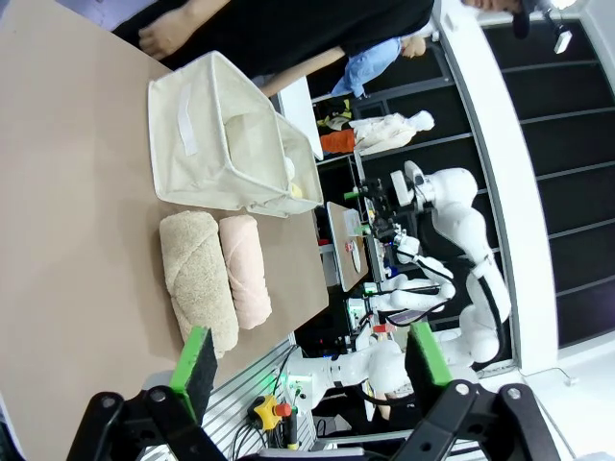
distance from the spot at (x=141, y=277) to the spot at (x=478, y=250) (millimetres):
767
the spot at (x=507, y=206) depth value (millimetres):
3592
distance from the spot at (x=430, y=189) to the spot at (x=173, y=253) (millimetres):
629
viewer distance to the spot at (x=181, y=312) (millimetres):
477
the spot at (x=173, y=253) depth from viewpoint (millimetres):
460
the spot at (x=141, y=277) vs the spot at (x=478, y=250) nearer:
spot at (x=141, y=277)
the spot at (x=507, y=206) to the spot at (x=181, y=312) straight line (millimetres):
4030
